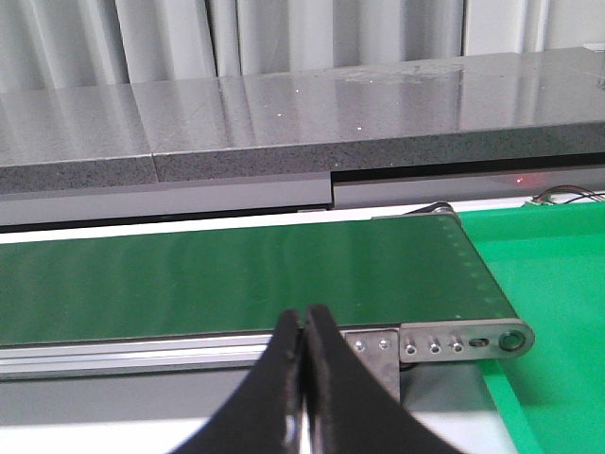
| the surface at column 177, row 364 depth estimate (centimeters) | 31.0 |
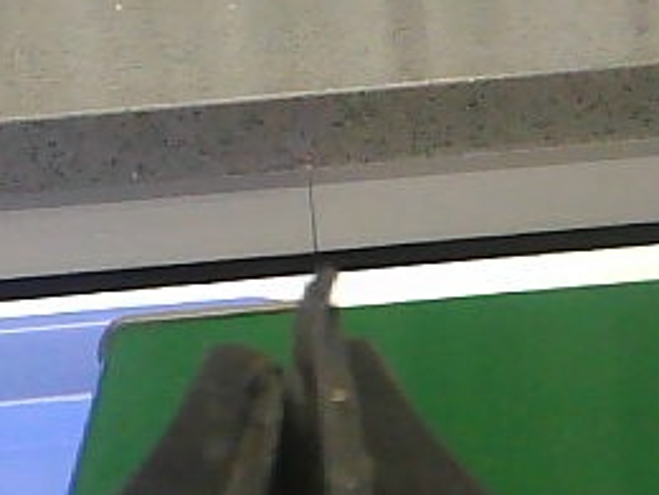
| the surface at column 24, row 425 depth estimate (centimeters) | 51.9 |
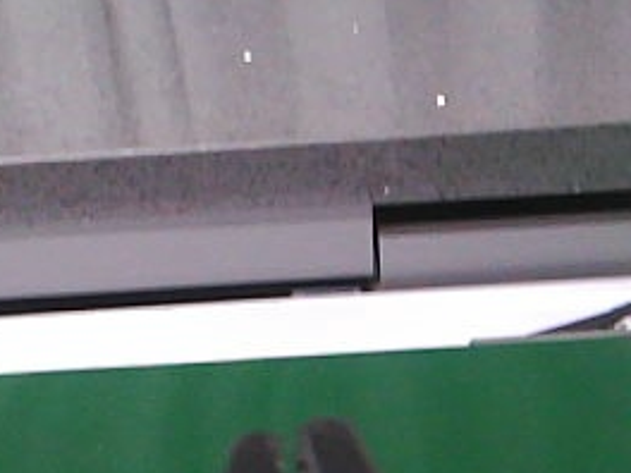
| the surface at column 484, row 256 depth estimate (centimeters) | 64.9 |
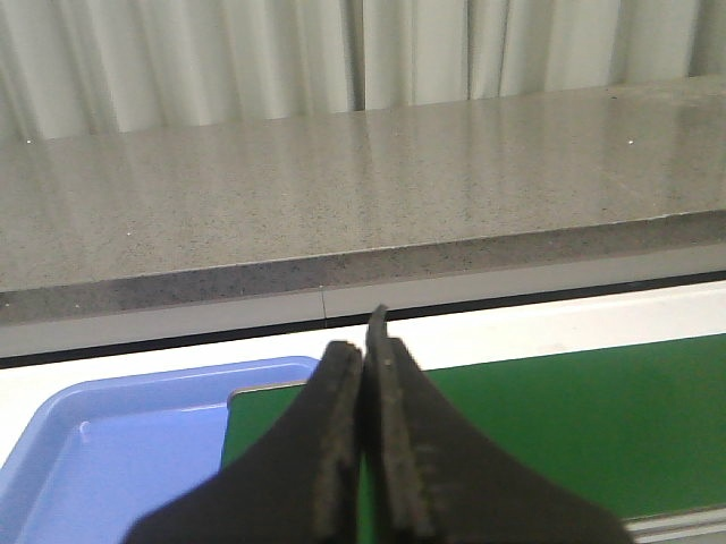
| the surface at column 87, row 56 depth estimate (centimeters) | 110.3 |
